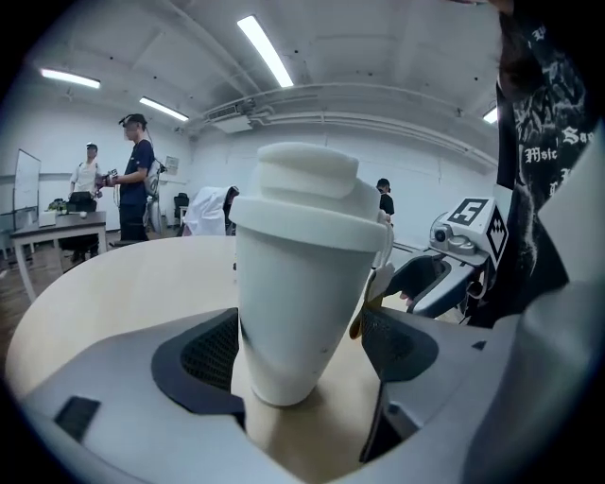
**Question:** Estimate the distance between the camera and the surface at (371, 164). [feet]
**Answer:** 8.5 ft

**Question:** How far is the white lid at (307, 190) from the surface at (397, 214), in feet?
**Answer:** 10.6 ft

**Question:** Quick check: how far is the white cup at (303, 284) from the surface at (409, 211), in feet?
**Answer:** 11.1 ft

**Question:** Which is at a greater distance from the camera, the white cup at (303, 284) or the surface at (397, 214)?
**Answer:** the surface at (397, 214)

